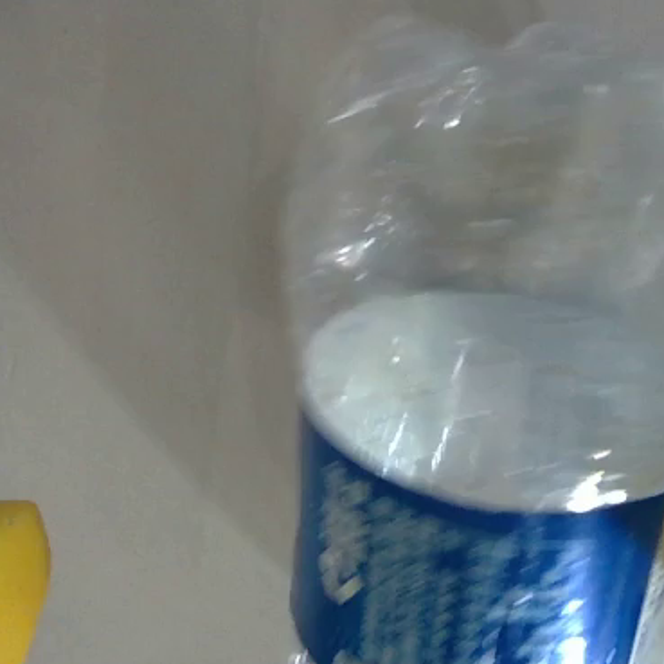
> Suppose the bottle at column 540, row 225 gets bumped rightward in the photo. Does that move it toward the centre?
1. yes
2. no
2. no
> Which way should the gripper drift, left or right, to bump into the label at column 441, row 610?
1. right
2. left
1. right
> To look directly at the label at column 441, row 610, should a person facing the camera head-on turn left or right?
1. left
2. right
1. left
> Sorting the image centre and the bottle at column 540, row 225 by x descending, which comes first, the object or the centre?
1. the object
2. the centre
1. the object
